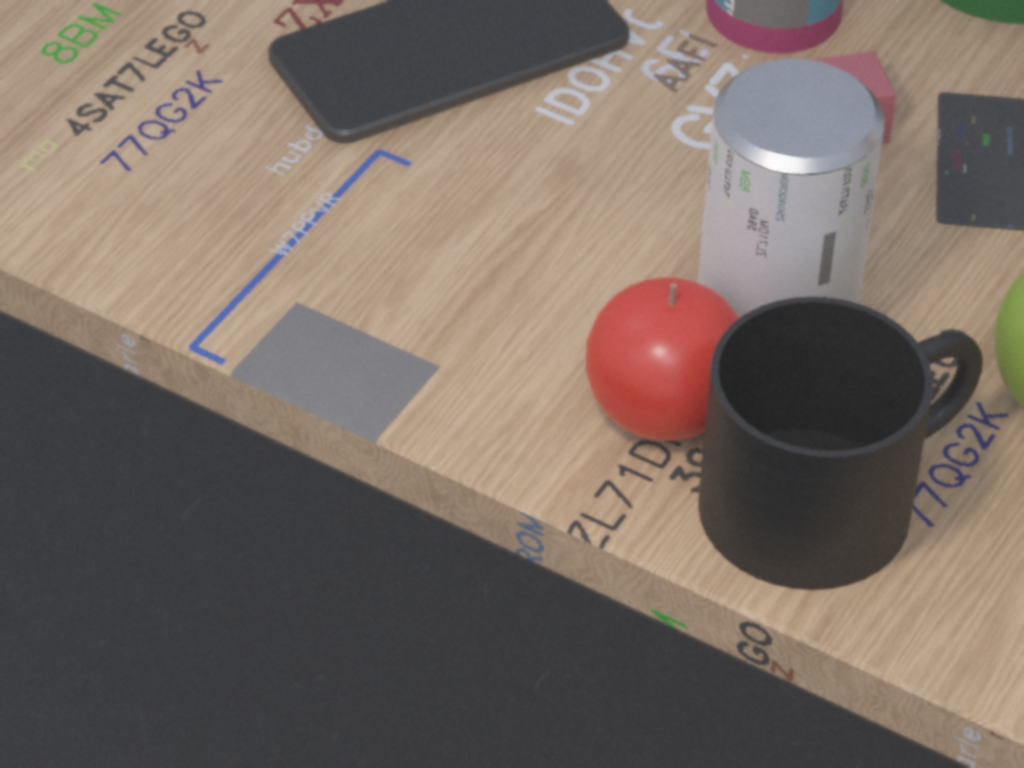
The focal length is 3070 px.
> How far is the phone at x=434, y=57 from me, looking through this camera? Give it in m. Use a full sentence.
The camera is separated from the phone at x=434, y=57 by 1.37 m.
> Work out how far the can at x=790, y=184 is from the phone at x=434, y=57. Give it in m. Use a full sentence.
A string stretched from the can at x=790, y=184 to the phone at x=434, y=57 would measure 0.26 m.
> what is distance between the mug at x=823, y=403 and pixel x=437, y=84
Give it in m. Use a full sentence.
Measured point to point, the mug at x=823, y=403 and pixel x=437, y=84 are 0.26 m apart.
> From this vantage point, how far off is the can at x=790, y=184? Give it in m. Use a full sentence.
The can at x=790, y=184 lies at roughly 1.16 m from the camera.
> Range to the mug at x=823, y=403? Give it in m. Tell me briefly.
The depth of the mug at x=823, y=403 is 1.21 m.
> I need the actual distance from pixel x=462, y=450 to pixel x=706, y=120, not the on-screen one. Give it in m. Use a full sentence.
The actual distance between pixel x=462, y=450 and pixel x=706, y=120 is close to 0.23 m.
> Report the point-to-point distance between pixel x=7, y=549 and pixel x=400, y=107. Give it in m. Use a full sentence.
The actual distance between pixel x=7, y=549 and pixel x=400, y=107 is close to 0.89 m.
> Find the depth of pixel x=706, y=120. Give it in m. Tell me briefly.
The camera depth at pixel x=706, y=120 is 1.36 m.
